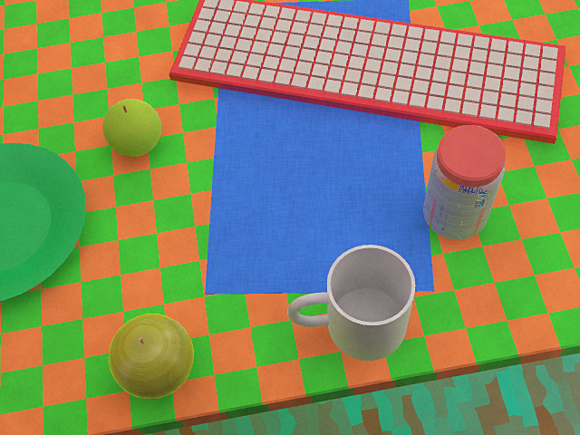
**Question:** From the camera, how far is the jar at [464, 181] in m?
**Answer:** approximately 0.680 m

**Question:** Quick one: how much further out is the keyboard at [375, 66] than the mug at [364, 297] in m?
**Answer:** approximately 0.121 m

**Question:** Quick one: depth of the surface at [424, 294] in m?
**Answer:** approximately 0.750 m

